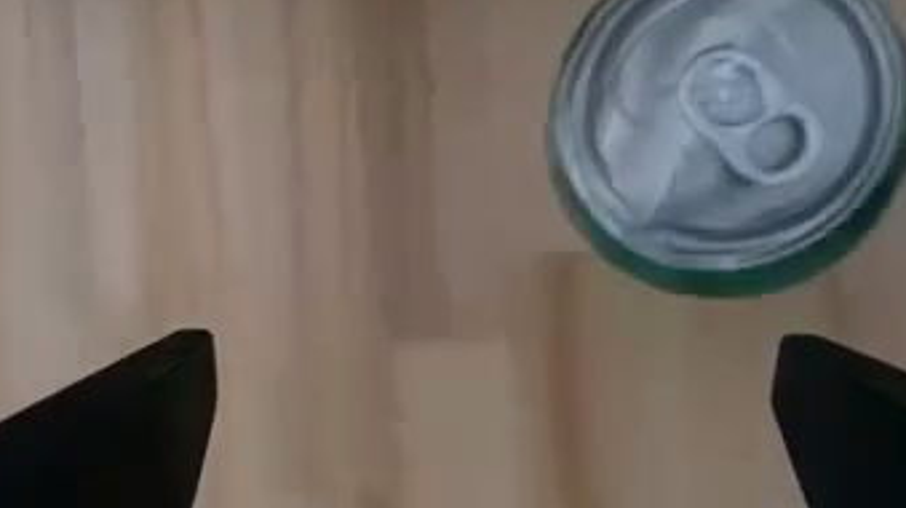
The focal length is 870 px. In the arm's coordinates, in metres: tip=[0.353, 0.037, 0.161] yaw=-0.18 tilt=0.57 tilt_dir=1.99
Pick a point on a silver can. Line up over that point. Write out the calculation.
Silver can: pixel (736, 84)
Going straight down, the gripper lands at: (645, 345)
Gap right in the image: about 0.029 m
Gap up in the image: about 0.044 m
Image right, in the arm's axes = (cos(yaw), sin(yaw)) = (cos(-0.18), sin(-0.18)) = (0.984, -0.179)
Image up, in the arm's axes = (-sin(yaw), cos(yaw)) = (0.179, 0.984)
Move = gap right * image right + gap up * image up = 0.029 * (0.984, -0.179) + 0.044 * (0.179, 0.984) = (0.036, 0.038) m
New position = tip + move = (0.353, 0.037) + (0.036, 0.038) = (0.389, 0.075) m
Length of the move = sqrt(0.036^2 + 0.038^2) = 0.052 m
Lined up before moving (within 0.02 m)? 0.052 >= 0.02, so no
